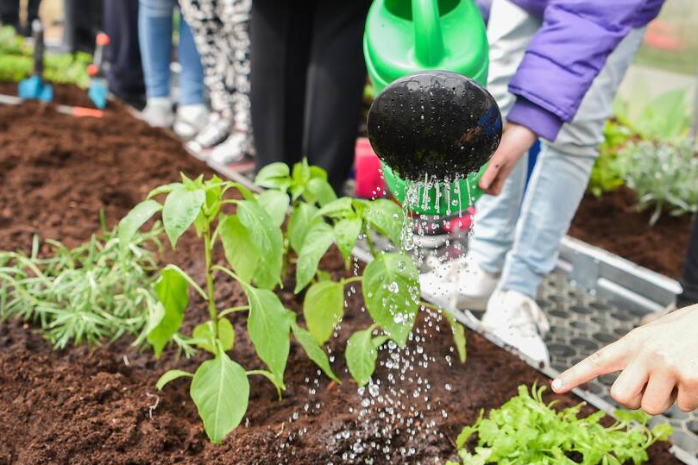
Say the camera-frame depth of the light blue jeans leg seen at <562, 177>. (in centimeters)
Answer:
around 211.9 centimeters
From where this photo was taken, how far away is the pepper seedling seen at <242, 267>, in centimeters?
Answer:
around 170.7 centimeters
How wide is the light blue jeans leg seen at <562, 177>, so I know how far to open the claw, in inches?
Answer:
around 5.4 inches
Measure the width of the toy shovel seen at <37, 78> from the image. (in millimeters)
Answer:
around 68 millimeters
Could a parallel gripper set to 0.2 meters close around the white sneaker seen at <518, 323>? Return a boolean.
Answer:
true
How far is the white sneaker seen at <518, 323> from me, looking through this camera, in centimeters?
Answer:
around 220.5 centimeters
